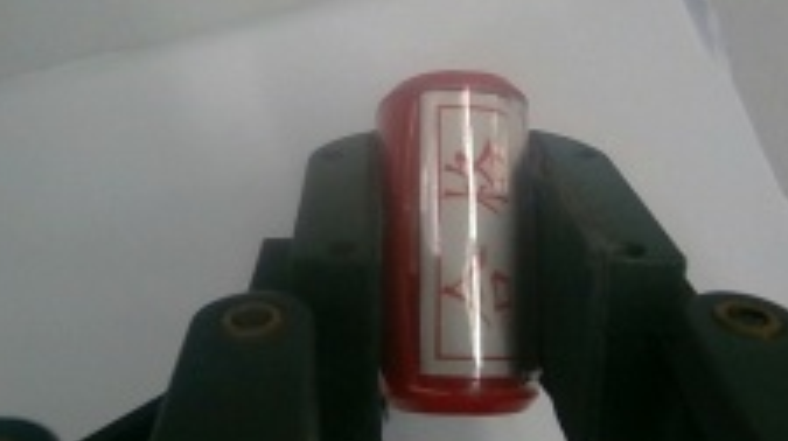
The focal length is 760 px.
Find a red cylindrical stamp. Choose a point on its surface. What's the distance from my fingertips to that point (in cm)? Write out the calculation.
Where the fingertips would meet: at (443, 215), depth ≈ 11.2 cm
Red cylindrical stamp: at (450, 120), depth ≈ 10.2 cm
Forward = object depth − fingertip depth = 10.2 − 11.2 = -1.0 cm
Right of the fingertips ≈ 0.0 cm
Down from the fingertips ≈ -1.3 cm
Total distance = √(forward² + right² + down²) = √((-1.0)² + 0.0² + (-1.3)²) = 1.6 cm
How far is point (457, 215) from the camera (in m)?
0.097
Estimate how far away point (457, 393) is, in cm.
9.2
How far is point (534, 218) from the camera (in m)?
0.099
